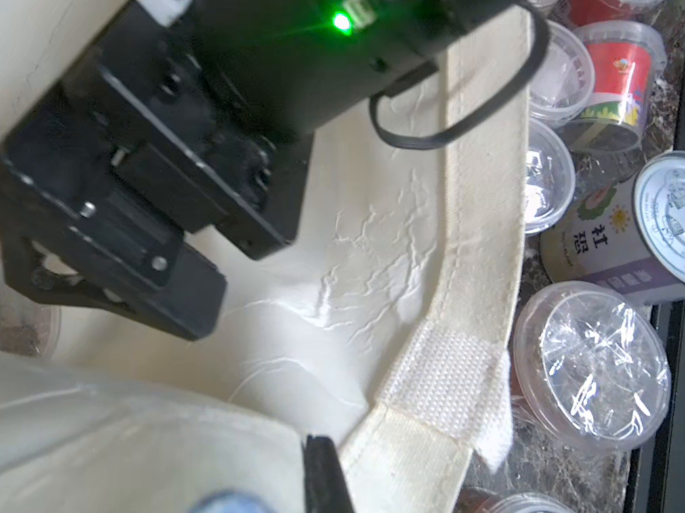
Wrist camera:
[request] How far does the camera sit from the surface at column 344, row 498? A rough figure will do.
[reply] Depth: 8 cm.
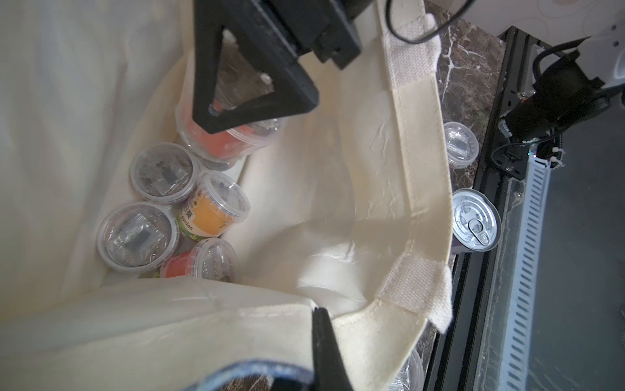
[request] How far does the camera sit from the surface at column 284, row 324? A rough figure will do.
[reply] Depth: 7 cm.
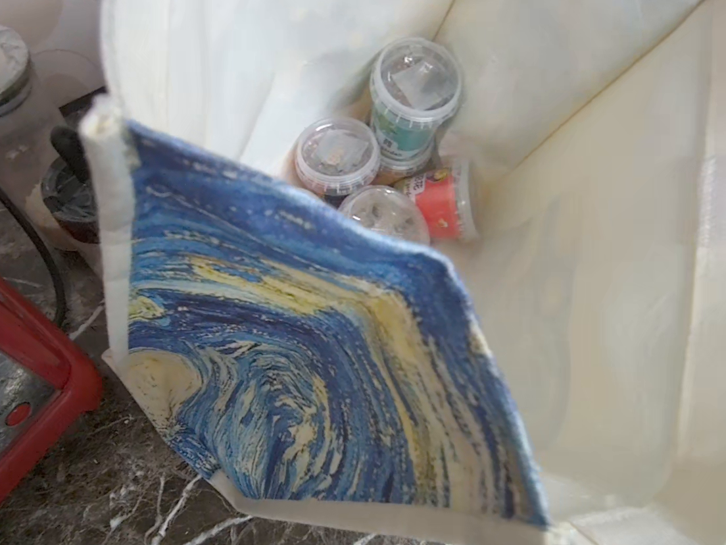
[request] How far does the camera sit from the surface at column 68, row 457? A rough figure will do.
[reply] Depth: 31 cm.
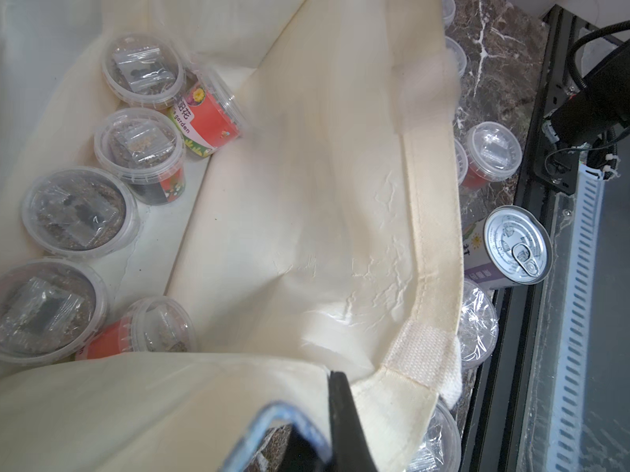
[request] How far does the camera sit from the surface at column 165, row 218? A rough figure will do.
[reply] Depth: 29 cm.
